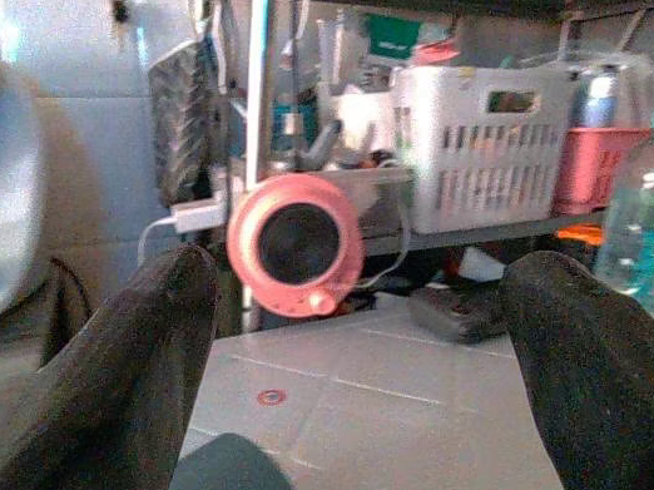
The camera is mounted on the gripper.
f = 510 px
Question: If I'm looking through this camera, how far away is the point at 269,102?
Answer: approximately 49.6 centimetres

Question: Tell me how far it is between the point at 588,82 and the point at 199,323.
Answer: approximately 71.8 centimetres

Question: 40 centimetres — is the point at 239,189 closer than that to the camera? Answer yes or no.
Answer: no

